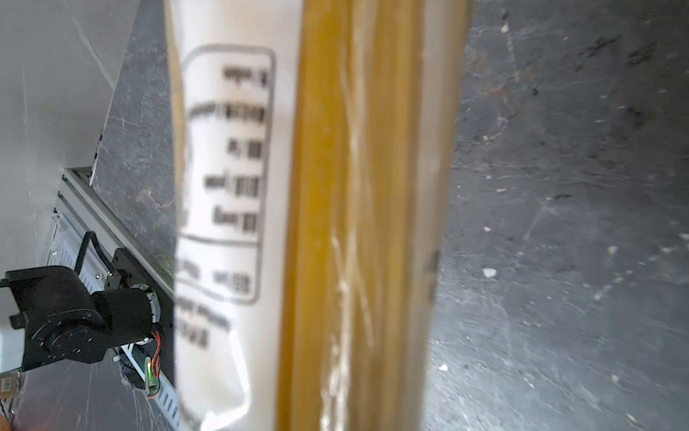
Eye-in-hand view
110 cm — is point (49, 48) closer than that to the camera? Yes
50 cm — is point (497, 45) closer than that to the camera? Yes
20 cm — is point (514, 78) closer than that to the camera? No
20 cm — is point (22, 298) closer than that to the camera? No
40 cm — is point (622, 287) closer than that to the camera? Yes
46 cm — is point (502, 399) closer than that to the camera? Yes
